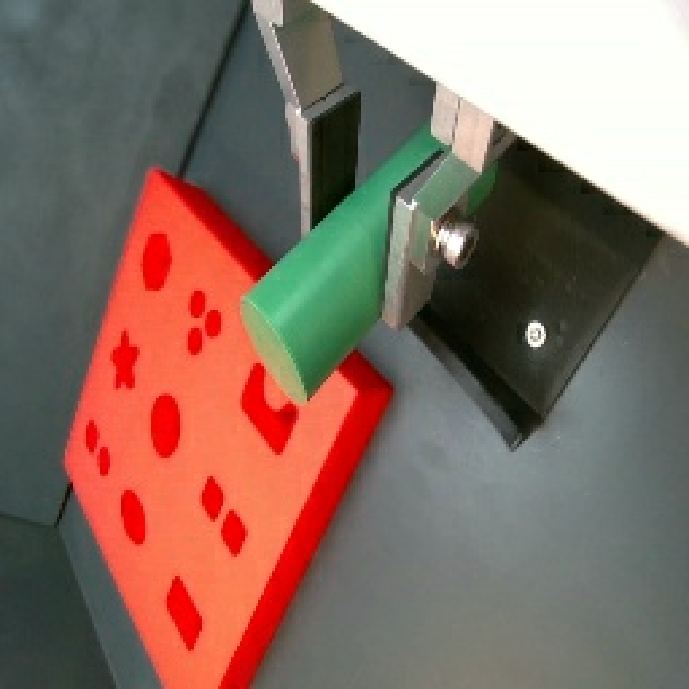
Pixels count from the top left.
[INFO] depth at the point at [396, 574]: 10.5 inches
[INFO] farther one between the point at [138, 238] and the point at [561, 453]: The point at [138, 238]
[INFO] the point at [76, 593] range from camera: 18.0 inches
[INFO] proximity winner the point at [539, 98] vs the point at [332, 141]: The point at [539, 98]
[INFO] the point at [232, 542] depth value: 10.9 inches
[INFO] straight-line distance the point at [539, 98] to the point at [396, 574]: 9.6 inches
